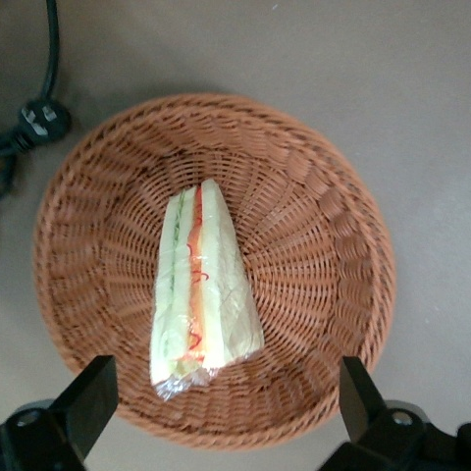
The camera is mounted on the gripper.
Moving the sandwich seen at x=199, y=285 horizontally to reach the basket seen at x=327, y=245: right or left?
right

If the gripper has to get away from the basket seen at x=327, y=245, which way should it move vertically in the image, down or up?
down

